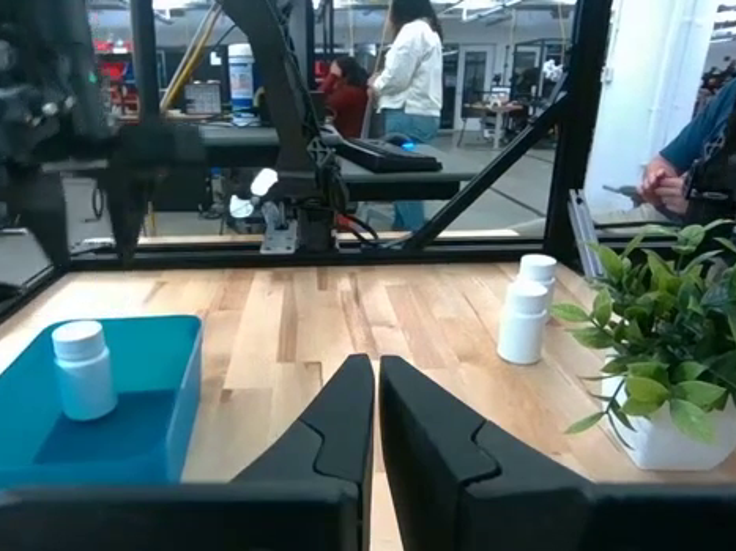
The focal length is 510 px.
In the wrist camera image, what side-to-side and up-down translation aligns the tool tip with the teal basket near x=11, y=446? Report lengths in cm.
left: 22.7 cm, down: 16.4 cm
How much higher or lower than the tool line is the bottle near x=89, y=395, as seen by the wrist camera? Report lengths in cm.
down: 16.1 cm
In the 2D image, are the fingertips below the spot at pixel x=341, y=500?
no
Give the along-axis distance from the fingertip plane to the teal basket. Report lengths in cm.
approximately 19.0 cm
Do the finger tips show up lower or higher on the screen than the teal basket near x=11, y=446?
higher
